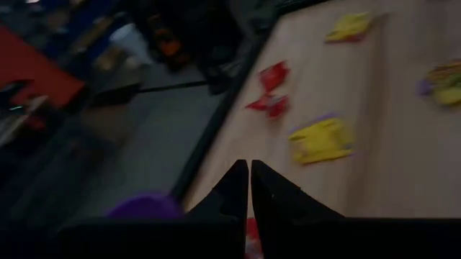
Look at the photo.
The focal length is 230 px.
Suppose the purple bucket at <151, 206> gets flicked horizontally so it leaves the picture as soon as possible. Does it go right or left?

Left.

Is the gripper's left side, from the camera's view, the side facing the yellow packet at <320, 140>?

No.

